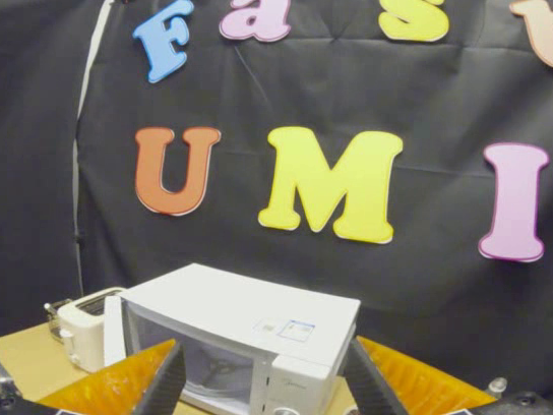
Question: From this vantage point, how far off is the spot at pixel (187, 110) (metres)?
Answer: ~0.942 meters

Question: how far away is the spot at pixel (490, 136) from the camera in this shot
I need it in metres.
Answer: ~0.648 meters

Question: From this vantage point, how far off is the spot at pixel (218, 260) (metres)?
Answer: ~0.929 meters

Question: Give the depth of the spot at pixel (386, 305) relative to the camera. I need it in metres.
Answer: ~0.758 meters

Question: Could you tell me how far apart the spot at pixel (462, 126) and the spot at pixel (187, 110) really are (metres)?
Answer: ~0.783 meters

